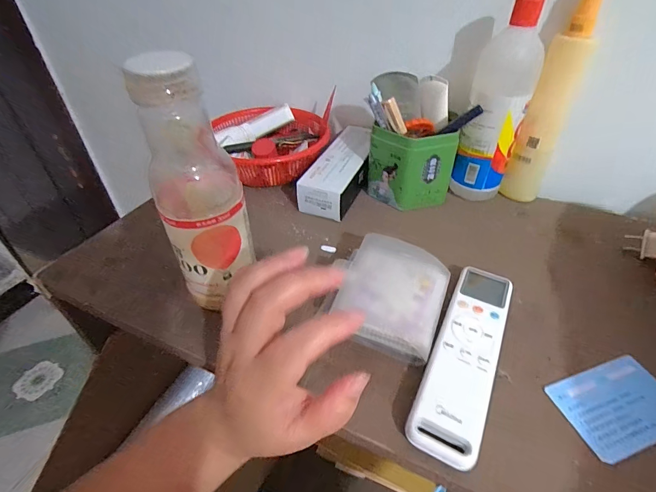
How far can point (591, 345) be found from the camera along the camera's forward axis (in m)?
0.29

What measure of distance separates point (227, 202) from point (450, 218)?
0.901 feet

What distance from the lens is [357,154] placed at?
0.45 meters

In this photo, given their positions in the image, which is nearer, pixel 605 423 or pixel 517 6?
pixel 605 423

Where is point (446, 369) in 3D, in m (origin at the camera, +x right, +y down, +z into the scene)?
(0.087, 0.091, 0.258)

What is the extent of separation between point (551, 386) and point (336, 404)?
0.18m

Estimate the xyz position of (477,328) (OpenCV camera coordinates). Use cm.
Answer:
(12.1, 6.6, 28.4)

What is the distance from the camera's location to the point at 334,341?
0.603 ft

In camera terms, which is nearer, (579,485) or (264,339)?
(264,339)

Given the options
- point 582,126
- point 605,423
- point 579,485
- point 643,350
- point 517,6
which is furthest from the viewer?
point 582,126

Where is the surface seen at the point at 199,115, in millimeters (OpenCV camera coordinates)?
(-80, -81, 218)

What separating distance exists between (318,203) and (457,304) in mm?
186

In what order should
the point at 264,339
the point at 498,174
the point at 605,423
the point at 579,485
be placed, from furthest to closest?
the point at 498,174 > the point at 605,423 > the point at 579,485 > the point at 264,339

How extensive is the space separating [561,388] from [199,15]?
0.61 metres

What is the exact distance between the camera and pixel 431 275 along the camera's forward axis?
0.32 metres

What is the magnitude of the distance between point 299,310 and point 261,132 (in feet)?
1.19

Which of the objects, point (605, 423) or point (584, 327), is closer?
point (605, 423)

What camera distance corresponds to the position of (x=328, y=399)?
19.2 centimetres

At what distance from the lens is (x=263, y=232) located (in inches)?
15.21

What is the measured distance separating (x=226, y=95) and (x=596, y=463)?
0.61 m

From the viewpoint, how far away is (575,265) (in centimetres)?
34.8

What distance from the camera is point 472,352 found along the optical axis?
0.27 m

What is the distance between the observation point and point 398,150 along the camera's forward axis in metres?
0.39
